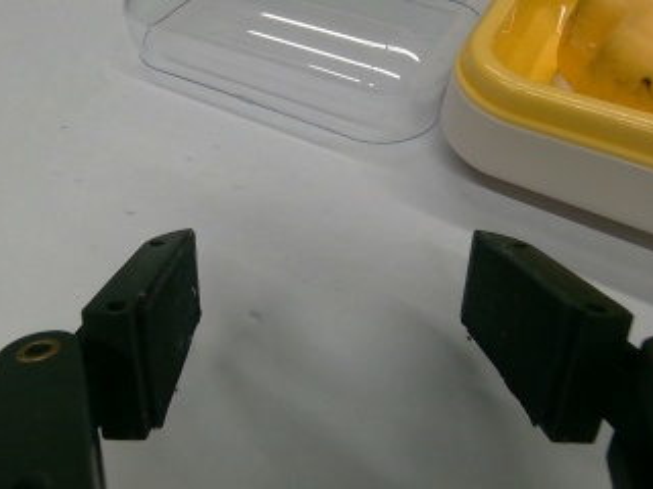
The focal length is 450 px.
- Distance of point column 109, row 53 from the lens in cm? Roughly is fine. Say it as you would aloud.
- Eighteen centimetres.
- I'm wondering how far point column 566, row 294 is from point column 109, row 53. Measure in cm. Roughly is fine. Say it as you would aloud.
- Nineteen centimetres.
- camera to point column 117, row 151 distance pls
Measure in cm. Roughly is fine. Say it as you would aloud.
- Fifteen centimetres.
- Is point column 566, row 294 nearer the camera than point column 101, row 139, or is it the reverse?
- Point column 566, row 294.
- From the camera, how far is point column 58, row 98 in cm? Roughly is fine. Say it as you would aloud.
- Sixteen centimetres.
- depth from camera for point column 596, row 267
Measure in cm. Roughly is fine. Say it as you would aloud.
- Twelve centimetres.
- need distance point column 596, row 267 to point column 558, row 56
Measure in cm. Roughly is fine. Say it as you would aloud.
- Seven centimetres.
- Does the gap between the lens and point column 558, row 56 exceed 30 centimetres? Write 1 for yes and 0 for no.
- 0
